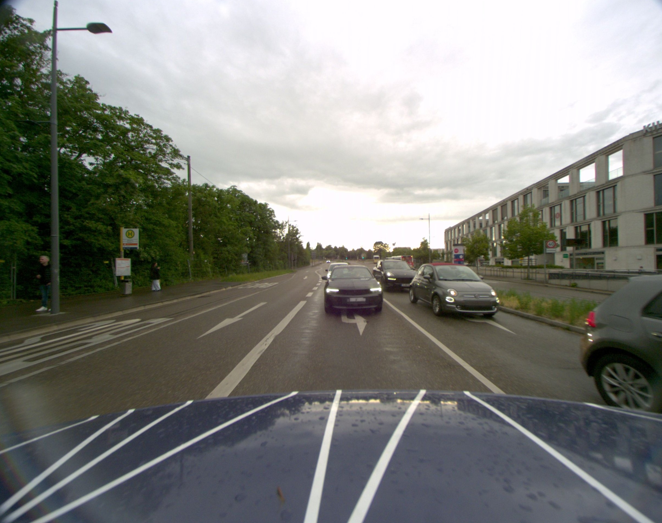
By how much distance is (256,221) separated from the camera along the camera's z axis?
4071 cm

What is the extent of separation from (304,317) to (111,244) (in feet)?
42.5

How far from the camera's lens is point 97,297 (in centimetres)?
1332

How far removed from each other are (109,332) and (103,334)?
5.7 inches

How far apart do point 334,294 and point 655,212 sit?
38.9 metres

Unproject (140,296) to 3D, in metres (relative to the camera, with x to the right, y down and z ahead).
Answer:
(-9.99, 1.84, 13.44)

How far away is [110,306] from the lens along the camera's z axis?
33.4 feet

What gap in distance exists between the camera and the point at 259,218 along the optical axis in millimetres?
40930

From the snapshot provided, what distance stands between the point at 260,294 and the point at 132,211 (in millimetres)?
8726

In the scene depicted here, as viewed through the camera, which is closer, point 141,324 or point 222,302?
point 141,324

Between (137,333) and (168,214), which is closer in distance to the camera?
(137,333)

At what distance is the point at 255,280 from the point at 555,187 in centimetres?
4658

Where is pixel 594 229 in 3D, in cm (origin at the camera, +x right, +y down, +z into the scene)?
(3396, -407, 3091)

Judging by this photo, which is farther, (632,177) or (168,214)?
(632,177)

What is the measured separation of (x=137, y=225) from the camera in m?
14.3

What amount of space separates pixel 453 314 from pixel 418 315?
137 cm

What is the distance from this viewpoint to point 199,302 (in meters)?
12.3

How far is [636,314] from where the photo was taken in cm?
227

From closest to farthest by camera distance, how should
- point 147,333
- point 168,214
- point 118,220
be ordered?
point 147,333
point 118,220
point 168,214

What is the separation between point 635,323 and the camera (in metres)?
2.19

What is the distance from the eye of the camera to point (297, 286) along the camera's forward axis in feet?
60.7

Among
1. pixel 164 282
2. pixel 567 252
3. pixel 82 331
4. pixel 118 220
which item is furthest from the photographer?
pixel 567 252

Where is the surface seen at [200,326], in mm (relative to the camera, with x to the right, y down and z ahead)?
(-3724, 1853, 7207)
